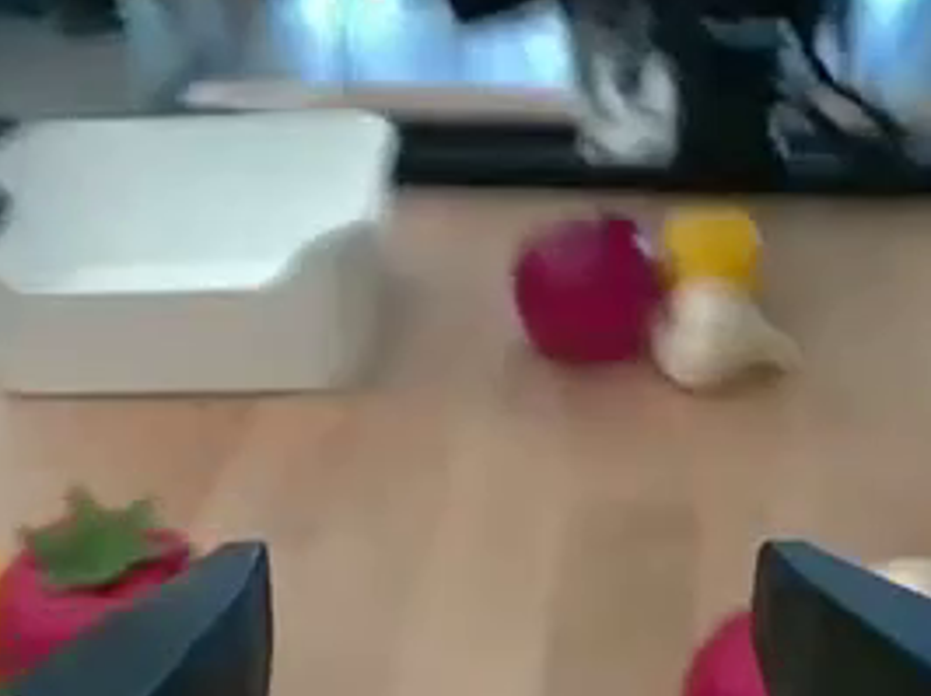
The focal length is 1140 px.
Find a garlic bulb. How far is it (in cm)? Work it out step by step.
Location: (719, 344)
Edge pixels: (651, 348), (763, 318)
Apparent size = sqrt((763 - 651)**2 + (348 - 318)**2) = 116 px
Real size ~ 4.9 cm
Depth = focal length * real size / apparent size = 1140 * 4.9 / 116 = 48.2 cm
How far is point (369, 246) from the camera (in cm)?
48.7
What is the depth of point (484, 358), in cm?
52.9
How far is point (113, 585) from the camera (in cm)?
33.1
